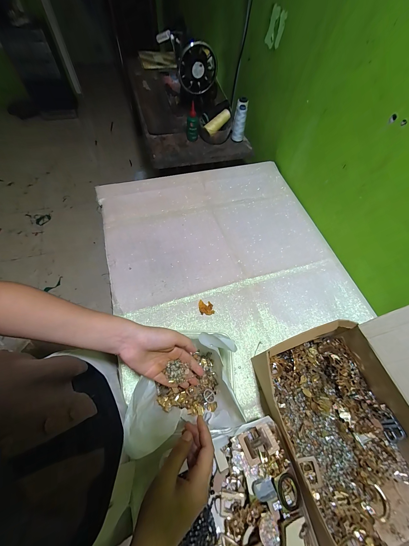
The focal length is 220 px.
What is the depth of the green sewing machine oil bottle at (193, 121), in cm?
78.8
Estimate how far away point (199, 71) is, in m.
0.715
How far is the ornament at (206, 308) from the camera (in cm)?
51.5
